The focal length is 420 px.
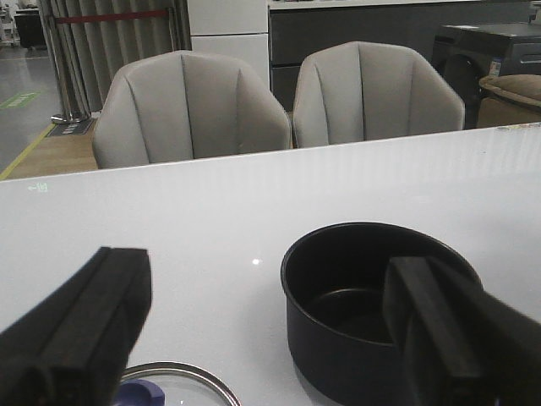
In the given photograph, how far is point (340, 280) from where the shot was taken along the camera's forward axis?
46.0cm

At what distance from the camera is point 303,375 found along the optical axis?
0.364 m

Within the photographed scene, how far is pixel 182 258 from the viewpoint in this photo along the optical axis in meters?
0.543

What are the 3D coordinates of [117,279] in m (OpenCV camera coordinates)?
(-0.032, 0.020, 0.088)

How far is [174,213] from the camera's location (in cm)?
65.2

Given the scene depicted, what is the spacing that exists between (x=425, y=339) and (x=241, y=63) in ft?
3.497

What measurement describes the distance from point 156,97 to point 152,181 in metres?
0.352

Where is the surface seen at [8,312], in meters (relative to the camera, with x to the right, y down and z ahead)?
(-0.289, 0.139, 0.464)

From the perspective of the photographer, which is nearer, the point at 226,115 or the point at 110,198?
the point at 110,198

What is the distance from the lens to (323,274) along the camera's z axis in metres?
0.449

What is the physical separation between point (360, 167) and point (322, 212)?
18.9 centimetres

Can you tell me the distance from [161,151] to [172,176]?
0.299m

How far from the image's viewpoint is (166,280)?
50.3cm

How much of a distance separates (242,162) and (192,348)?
465 mm

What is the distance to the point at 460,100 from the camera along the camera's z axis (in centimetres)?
109.8

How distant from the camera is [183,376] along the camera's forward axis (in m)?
0.379

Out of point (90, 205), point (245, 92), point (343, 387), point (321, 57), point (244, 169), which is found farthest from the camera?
point (321, 57)

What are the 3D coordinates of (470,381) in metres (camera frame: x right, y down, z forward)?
(0.036, 0.035, 0.076)

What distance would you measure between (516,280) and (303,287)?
256 mm

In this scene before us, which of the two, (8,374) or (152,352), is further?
(152,352)

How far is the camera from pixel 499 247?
0.547 meters

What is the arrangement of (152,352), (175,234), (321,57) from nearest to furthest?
1. (152,352)
2. (175,234)
3. (321,57)

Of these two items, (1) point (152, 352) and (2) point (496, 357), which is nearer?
(2) point (496, 357)
